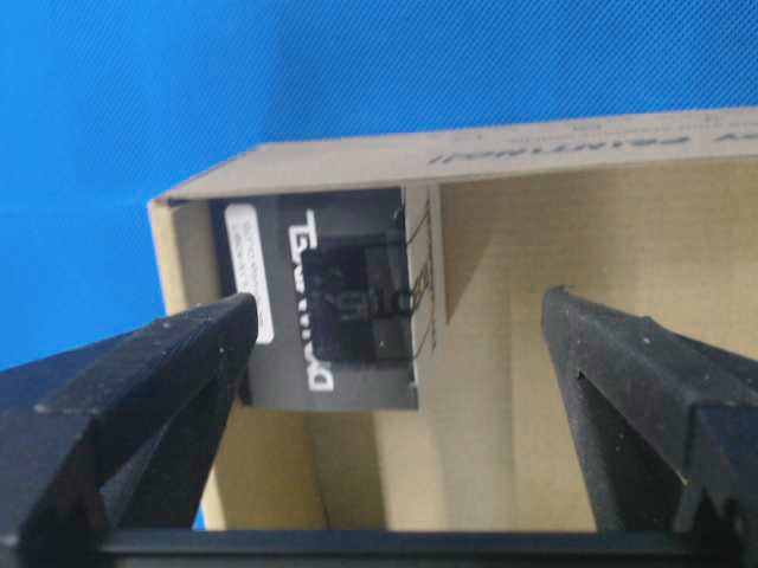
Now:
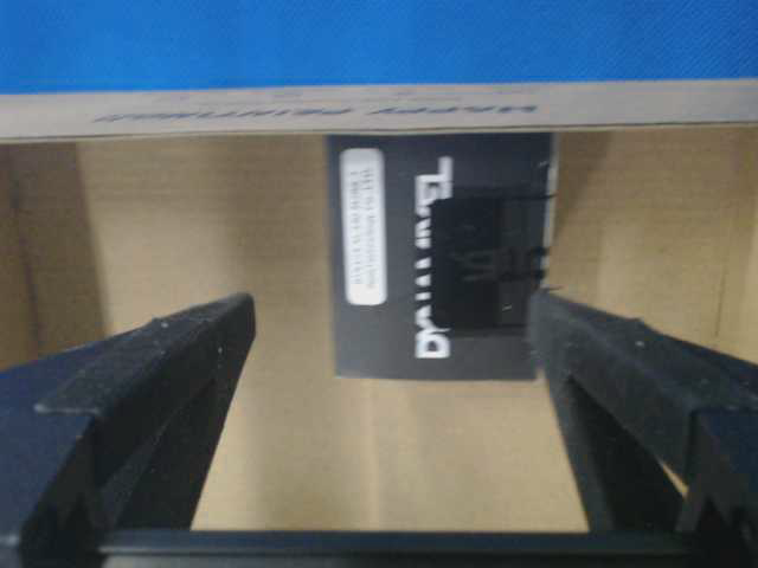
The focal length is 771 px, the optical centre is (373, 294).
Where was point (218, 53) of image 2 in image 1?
[491, 94]
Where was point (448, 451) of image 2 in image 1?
hidden
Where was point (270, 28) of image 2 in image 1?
[545, 67]
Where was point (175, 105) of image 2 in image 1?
[478, 146]
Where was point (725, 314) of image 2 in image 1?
out of view
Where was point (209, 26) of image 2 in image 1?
[483, 69]
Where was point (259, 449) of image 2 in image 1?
[507, 479]
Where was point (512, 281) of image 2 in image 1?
moved
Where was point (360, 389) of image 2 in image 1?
hidden
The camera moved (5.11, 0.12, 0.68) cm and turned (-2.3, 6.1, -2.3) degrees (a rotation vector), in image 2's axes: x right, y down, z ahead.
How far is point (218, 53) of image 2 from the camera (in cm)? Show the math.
Same point in image 1: (491, 94)
Lens distortion: small
Corrected for the turn = (491, 94) rotated by (2.3, -6.1, 2.3) degrees = (417, 66)
Disparity in x = 417 - 218 = 199 px
Pixels from centre = 417 - 373 = 44 px
Depth = (focal length · move right - pixels from centre · move ahead) / disparity = (771 · 5.11 - 44 · 0.68) / 199 = (3939.81 - 29.92) / 199 = 3909.89 / 199 = 19.6 cm
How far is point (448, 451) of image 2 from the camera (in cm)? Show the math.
Same point in image 1: hidden, so can't triangulate
Depth by eye ≈ 24.3 cm
